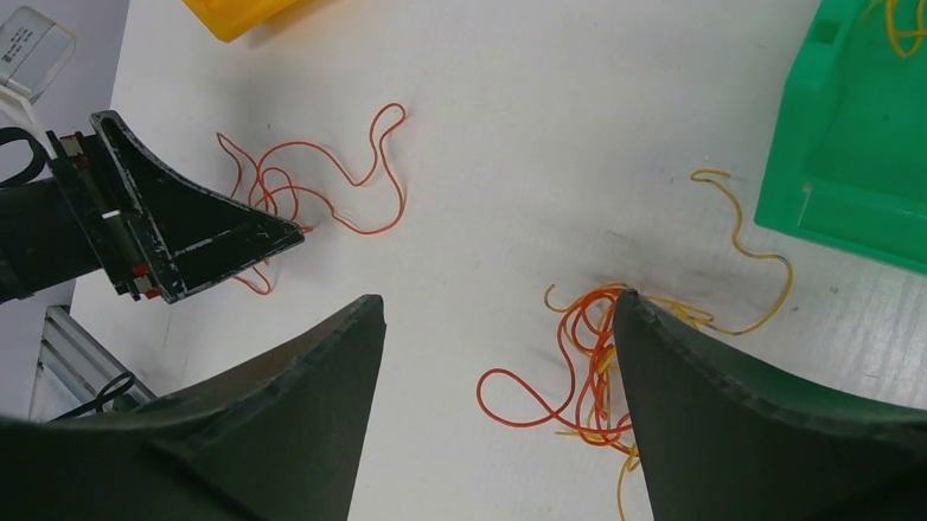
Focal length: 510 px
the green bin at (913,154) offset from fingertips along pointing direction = 7.0 centimetres.
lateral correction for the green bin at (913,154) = Right.
